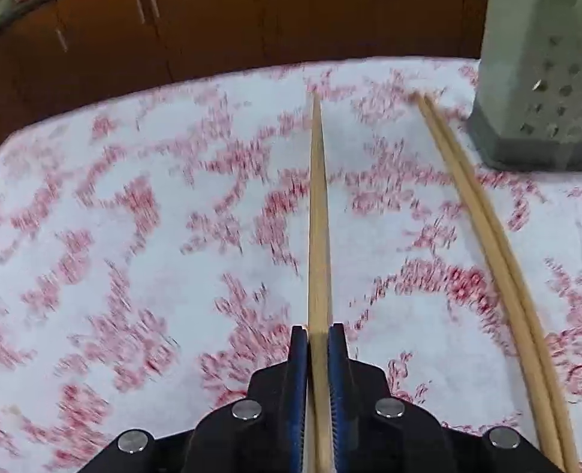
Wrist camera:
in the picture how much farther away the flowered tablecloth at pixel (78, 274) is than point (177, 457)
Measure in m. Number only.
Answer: 0.123
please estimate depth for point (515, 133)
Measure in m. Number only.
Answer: 0.181
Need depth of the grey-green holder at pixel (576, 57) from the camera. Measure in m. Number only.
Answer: 0.133
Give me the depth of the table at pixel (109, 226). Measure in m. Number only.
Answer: 0.213
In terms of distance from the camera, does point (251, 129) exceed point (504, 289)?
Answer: yes
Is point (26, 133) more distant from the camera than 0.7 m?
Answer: no
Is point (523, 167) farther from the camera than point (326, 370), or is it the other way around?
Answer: point (523, 167)
